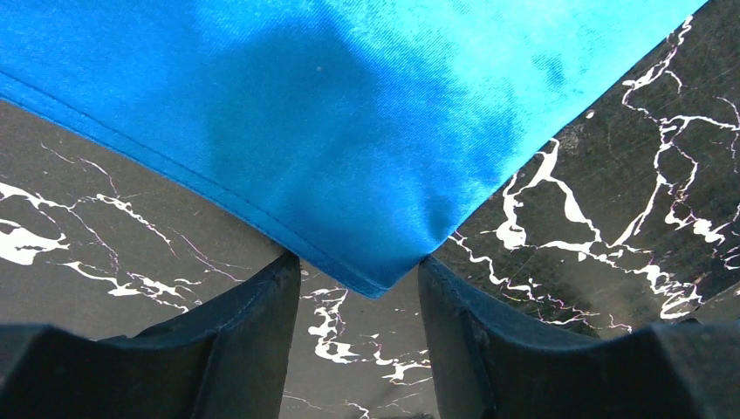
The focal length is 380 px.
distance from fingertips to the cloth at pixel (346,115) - 0.061 meters.
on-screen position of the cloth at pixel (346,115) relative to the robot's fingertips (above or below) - Above.
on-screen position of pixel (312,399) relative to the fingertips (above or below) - Below.
